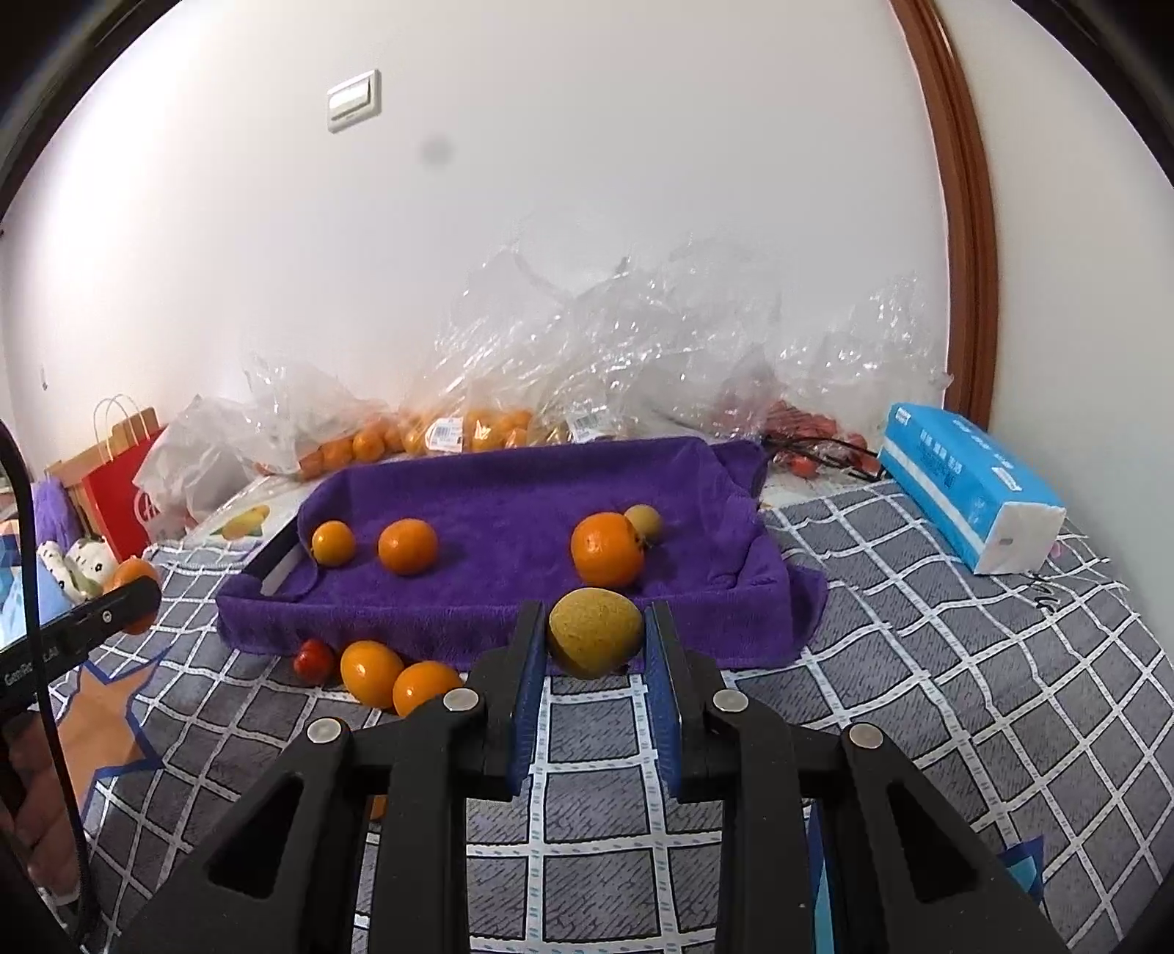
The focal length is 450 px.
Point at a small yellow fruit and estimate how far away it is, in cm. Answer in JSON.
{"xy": [596, 627], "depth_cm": 10.8}
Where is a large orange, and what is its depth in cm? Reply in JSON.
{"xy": [368, 667], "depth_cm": 18.0}
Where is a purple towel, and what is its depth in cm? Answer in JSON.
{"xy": [503, 511], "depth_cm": 34.8}
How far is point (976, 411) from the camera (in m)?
0.43
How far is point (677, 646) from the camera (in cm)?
9.5
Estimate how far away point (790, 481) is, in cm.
36.1
